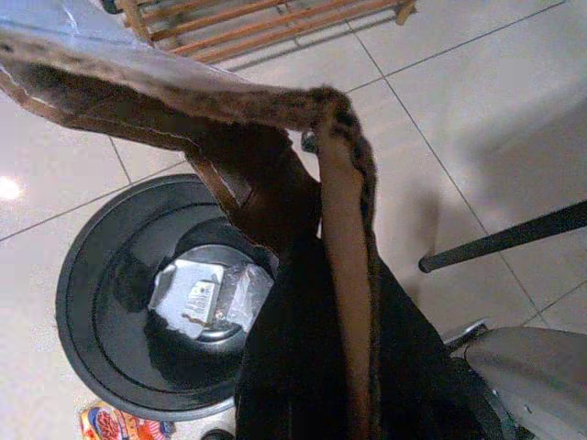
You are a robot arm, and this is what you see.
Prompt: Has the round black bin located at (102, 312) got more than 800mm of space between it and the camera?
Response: no

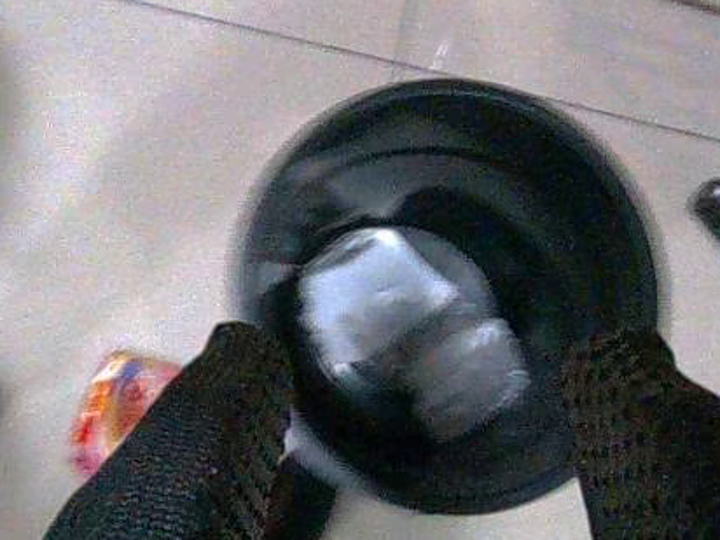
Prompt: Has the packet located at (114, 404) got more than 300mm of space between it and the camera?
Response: yes

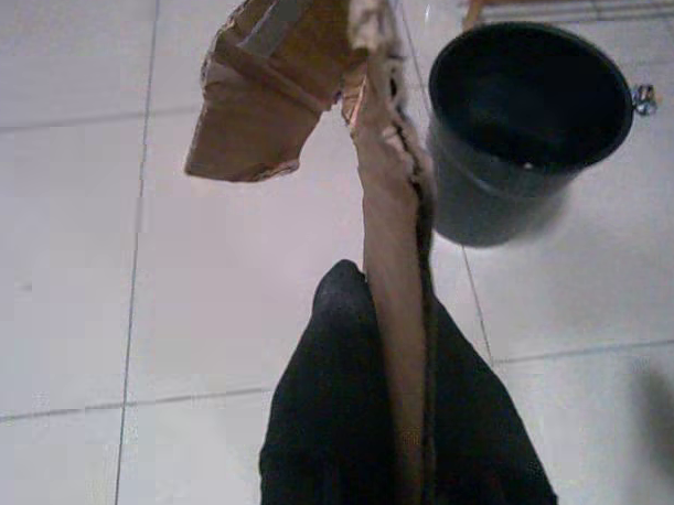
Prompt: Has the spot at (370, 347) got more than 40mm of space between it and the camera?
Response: yes

